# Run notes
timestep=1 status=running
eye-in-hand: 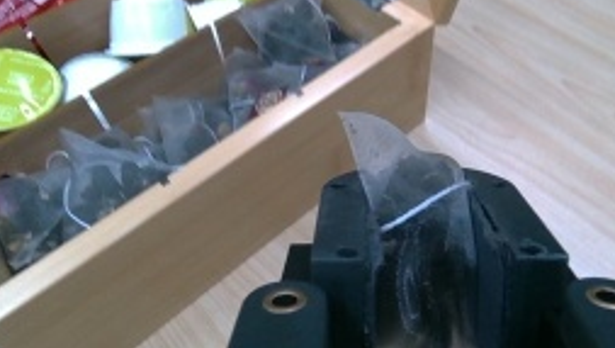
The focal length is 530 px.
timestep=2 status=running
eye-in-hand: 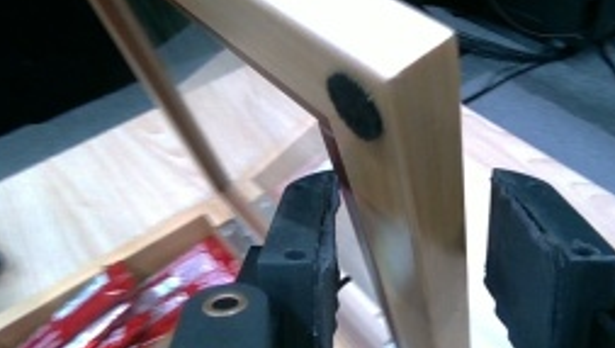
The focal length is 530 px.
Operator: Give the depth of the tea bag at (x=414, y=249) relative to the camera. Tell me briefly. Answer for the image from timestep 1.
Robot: 90 mm, roughly.
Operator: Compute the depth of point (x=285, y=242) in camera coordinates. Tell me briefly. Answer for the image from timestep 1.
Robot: The camera is 281 mm from point (x=285, y=242).
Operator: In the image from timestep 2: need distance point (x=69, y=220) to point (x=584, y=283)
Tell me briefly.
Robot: The distance is about 477 mm.
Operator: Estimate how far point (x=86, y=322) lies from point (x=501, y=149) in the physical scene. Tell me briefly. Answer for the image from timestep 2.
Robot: Just about 357 mm.
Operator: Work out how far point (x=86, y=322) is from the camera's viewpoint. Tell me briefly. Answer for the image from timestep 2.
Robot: Maybe 321 mm.
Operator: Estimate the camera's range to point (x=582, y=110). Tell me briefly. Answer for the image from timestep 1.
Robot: I'd estimate 311 mm.
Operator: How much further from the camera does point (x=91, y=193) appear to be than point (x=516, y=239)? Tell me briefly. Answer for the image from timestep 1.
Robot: Roughly 154 mm.
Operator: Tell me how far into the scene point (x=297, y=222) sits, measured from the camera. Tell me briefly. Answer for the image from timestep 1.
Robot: It's 288 mm away.
